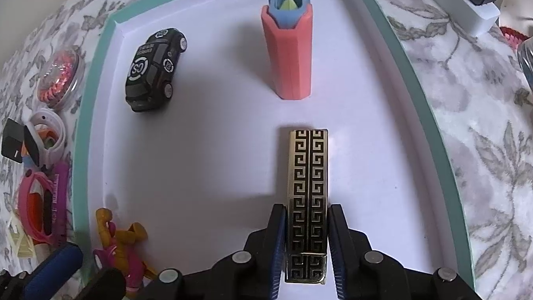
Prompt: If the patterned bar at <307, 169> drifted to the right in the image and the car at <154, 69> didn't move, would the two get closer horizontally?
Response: no

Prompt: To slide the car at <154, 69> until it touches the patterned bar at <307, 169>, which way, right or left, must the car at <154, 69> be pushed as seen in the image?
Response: right

